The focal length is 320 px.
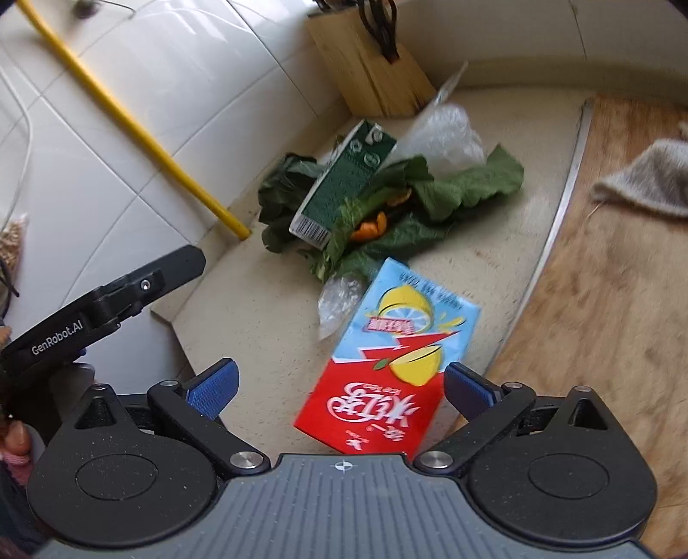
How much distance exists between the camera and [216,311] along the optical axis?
41.4 cm

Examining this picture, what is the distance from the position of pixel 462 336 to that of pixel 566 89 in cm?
40.6

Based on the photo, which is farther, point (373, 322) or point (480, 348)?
point (480, 348)

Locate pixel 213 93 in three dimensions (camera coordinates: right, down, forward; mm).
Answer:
(-213, -320, 409)

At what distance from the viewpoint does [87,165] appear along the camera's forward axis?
322 millimetres

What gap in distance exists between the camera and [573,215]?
0.180 metres

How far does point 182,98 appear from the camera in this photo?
380mm

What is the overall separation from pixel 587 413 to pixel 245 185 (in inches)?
21.02

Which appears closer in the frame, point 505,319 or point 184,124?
point 505,319

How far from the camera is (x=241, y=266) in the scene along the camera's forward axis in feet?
1.450

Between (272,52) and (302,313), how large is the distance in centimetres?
47.3

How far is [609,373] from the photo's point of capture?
4.74 inches

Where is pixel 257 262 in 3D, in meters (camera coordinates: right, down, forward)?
(-0.122, -0.042, 0.424)

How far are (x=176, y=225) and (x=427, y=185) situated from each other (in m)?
0.376

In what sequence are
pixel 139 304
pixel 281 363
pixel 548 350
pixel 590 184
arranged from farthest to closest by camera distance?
pixel 281 363 → pixel 590 184 → pixel 548 350 → pixel 139 304

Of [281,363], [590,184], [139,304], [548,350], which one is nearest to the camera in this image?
[139,304]

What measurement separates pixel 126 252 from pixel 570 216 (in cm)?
52.9

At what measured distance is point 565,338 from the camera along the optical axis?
0.476ft

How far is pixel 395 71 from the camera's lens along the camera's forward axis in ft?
1.306

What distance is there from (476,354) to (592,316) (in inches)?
3.20

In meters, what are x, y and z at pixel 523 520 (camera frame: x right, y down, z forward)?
(0.029, 0.037, 0.036)

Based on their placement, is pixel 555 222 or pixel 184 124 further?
pixel 184 124

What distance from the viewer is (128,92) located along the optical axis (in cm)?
32.1
